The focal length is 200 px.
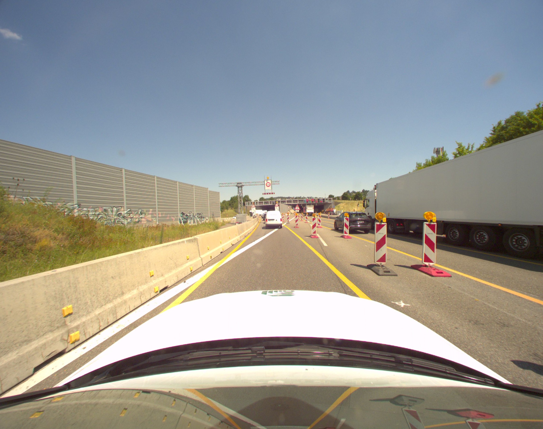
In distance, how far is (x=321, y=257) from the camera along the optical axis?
7.02 meters

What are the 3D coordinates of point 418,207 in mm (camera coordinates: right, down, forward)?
(8408, -365, 11921)

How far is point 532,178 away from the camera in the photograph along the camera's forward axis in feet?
21.1

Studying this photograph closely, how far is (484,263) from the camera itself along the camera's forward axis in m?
5.96

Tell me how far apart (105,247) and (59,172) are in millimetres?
10182

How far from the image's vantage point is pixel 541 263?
595cm

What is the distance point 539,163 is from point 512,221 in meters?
1.91

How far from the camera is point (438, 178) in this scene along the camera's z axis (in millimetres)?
10352

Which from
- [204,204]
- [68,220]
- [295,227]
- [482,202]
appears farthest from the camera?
[204,204]

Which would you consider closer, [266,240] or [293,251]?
[293,251]

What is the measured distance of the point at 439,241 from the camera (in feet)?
34.6

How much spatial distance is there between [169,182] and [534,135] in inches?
1091

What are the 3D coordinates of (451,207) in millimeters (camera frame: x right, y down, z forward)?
(8271, -287, 9514)

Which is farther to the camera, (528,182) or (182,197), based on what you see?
(182,197)

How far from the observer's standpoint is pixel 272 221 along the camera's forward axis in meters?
20.2

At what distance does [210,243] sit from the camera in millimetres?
7213

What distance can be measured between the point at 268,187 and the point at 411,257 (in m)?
27.9

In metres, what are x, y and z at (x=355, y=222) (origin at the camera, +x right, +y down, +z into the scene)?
(5.06, 0.57, 12.76)

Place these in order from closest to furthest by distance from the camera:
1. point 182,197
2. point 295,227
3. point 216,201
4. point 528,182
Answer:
1. point 528,182
2. point 295,227
3. point 182,197
4. point 216,201

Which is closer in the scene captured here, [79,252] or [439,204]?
[79,252]

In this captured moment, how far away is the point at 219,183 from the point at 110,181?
676 inches

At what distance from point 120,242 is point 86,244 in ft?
5.92

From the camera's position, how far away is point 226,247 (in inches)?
350
